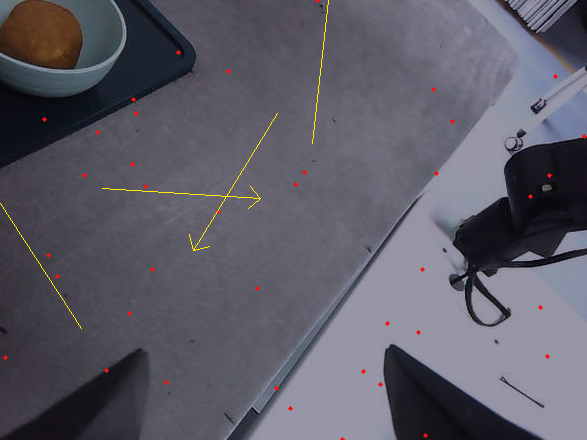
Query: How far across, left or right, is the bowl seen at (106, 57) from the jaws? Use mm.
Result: left 131 mm
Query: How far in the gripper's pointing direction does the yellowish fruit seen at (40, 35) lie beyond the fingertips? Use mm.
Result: 289 mm
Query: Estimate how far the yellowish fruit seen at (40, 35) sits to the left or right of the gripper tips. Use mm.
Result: left 169 mm
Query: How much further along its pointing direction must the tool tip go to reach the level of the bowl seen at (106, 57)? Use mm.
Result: 316 mm
